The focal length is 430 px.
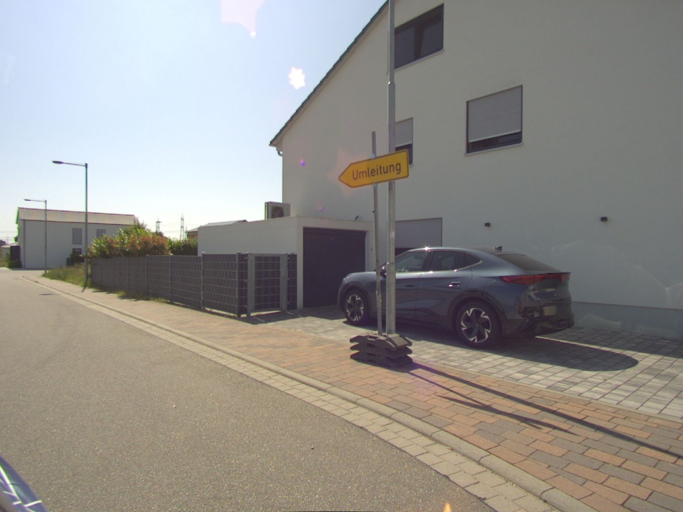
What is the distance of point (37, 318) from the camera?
417 inches

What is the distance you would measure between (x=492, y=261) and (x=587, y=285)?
3481 millimetres

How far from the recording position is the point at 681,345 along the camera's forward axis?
7161 mm

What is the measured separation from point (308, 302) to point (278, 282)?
1.27 m

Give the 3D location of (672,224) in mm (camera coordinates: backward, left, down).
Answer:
(-7783, -5986, -554)

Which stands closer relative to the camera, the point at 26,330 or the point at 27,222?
the point at 26,330

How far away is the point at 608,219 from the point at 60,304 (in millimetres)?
15829

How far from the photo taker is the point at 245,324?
29.3 feet

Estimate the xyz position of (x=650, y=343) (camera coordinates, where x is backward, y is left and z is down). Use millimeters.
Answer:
(-7242, -5201, 1427)

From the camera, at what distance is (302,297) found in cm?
1113

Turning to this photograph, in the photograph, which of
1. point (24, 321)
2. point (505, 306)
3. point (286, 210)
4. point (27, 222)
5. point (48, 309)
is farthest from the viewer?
point (27, 222)

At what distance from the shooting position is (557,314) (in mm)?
6505

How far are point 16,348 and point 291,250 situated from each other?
6.07 m

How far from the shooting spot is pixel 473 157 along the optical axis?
1070 centimetres

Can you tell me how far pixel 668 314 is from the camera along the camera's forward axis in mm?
7838

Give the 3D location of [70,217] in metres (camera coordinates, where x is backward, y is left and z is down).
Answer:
(-58.68, 37.65, -5.25)

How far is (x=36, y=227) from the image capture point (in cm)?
5413

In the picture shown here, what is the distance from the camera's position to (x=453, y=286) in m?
6.94

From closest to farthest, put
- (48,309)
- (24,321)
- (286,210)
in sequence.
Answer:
1. (24,321)
2. (48,309)
3. (286,210)

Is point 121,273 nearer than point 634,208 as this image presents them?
No

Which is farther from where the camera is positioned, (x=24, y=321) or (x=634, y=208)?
(x=24, y=321)

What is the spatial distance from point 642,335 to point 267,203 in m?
11.3

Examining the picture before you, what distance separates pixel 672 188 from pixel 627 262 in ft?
4.86
